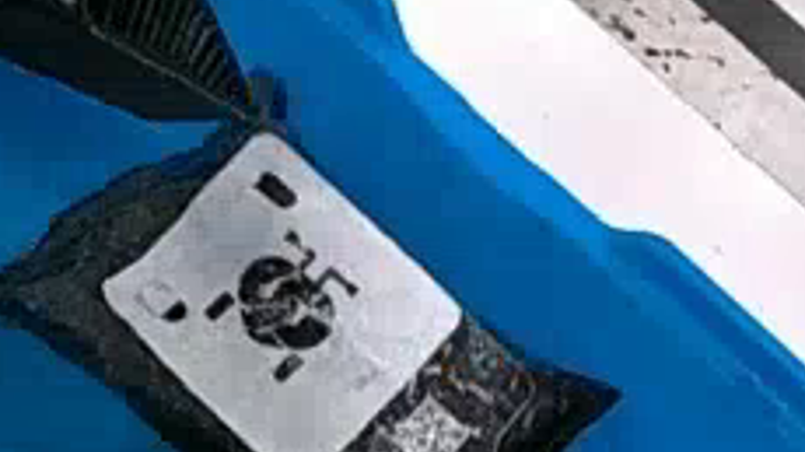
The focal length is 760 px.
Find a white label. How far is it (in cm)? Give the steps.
Location: (306, 366)
Edges: (186, 211), (379, 404)
Span in the image = √((379 - 186)² + (404 - 211)²) = 273 px
True span ≈ 6.2 cm
Depth = focal length × true span / span in the image = 760 × 6.2 / 273 = 17.3 cm
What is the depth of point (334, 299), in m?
0.175
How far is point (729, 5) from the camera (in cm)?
205.4
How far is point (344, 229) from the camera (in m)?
0.180
